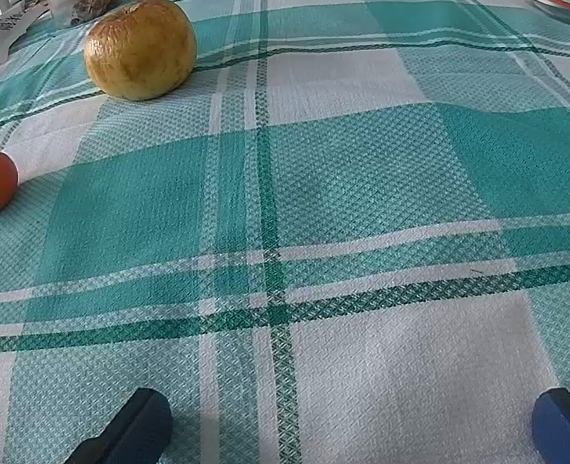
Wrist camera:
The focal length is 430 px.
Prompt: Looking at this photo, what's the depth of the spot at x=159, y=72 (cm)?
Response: The depth is 21.1 cm.

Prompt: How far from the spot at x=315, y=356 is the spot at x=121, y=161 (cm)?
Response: About 13.4 cm.

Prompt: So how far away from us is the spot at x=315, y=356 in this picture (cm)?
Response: Looks like 11.7 cm.

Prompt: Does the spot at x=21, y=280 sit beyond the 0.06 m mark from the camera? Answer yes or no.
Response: yes

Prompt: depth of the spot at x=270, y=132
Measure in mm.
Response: Around 188 mm.

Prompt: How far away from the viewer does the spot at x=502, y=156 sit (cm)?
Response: Around 16.2 cm.

